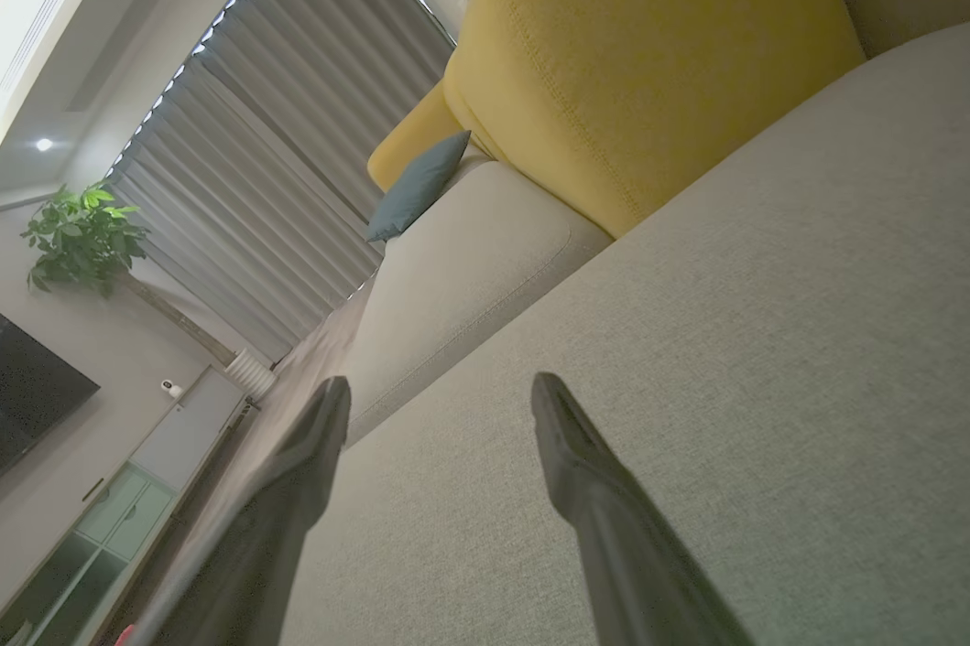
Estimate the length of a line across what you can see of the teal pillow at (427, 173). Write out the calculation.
Real size: about 51.5 cm
Opposite edges: (377, 240), (459, 133)
Size in the image = sqrt((459 - 377)^2 + (240 - 133)^2) = 135 px
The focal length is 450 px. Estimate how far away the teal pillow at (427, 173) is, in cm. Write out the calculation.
Distance = focal length * real size / size in the image = 450 * 51.5 / 135 = 171.7 cm
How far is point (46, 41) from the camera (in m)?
2.488
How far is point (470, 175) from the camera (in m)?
1.553
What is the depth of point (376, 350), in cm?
82.2
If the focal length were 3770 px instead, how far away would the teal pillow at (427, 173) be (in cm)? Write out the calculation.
Distance = focal length * real size / size in the image = 3770 * 51.5 / 135 = 1438.2 cm
